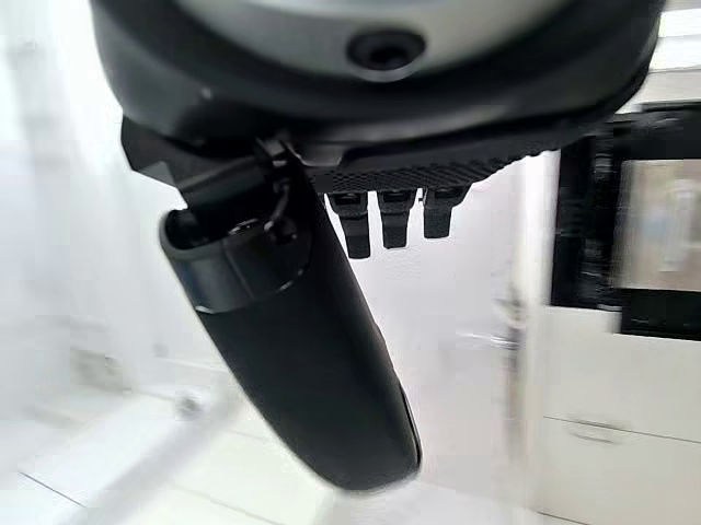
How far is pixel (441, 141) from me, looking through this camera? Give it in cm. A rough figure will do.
6 cm or so.

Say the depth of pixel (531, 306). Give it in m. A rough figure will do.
It's 1.07 m away.

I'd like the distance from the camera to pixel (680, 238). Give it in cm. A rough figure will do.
I'd estimate 76 cm.

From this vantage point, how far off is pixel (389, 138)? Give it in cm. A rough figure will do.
That's 6 cm.

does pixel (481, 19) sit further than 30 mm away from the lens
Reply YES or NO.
YES.

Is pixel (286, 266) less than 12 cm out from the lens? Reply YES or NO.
YES.

